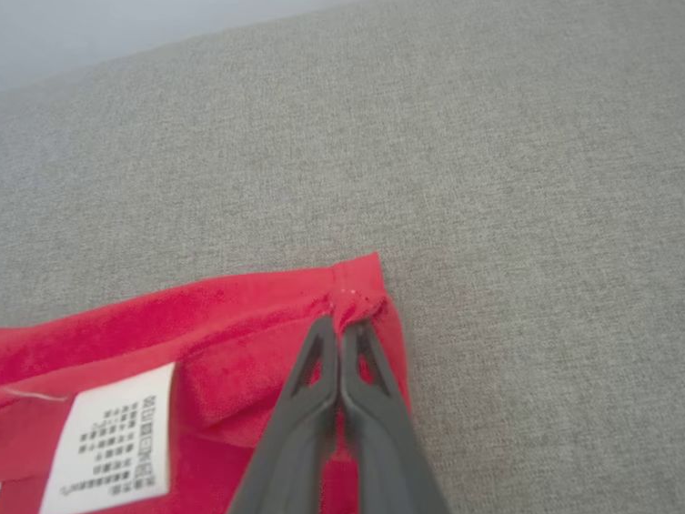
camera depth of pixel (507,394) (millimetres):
139
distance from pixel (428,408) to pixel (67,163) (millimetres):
223
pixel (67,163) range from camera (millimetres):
242
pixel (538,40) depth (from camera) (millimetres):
235
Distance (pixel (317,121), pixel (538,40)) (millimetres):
120
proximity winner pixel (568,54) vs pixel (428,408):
pixel (428,408)
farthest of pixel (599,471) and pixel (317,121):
pixel (317,121)
